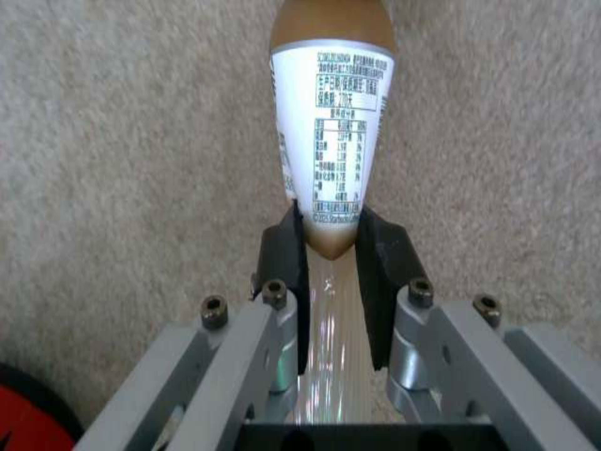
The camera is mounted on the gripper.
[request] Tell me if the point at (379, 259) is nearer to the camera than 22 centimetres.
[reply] yes
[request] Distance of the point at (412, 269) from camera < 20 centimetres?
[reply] yes
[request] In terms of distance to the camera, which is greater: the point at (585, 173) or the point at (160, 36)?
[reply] the point at (160, 36)
